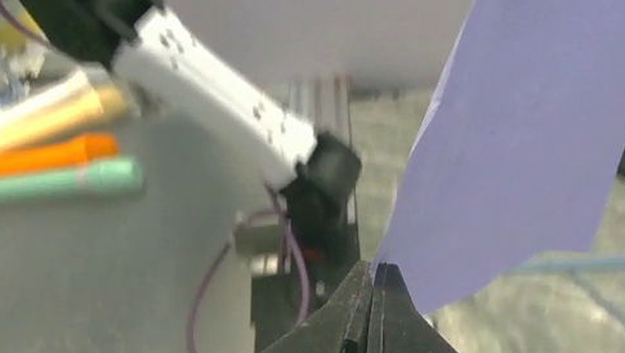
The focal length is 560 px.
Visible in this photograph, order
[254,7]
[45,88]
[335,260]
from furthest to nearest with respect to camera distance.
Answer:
[45,88] → [254,7] → [335,260]

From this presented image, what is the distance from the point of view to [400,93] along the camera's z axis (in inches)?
34.61

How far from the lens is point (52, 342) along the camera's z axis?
655mm

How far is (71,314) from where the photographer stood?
0.676 meters

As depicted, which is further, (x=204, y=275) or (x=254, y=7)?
(x=254, y=7)

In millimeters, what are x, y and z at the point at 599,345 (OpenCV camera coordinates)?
(309, 183, 556)

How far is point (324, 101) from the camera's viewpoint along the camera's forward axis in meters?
0.869

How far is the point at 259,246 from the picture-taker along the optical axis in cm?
68.4

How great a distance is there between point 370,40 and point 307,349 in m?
0.778

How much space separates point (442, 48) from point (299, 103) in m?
0.232

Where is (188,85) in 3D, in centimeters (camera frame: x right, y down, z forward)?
(-11.1, -8.3, 54.1)

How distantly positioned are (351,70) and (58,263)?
0.476 metres

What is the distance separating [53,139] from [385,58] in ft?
1.625

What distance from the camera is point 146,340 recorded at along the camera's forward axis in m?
0.638

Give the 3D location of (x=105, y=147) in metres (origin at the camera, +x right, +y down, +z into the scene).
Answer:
(-0.277, -0.038, 0.811)

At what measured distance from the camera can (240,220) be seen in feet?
2.377

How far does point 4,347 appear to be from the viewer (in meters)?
0.659

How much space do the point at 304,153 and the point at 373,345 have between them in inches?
19.56

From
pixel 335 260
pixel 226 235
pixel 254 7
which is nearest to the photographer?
pixel 335 260

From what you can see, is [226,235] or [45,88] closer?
[226,235]

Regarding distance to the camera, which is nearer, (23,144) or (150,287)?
(150,287)

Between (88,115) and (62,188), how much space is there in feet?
0.436

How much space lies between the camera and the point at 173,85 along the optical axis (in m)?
0.544
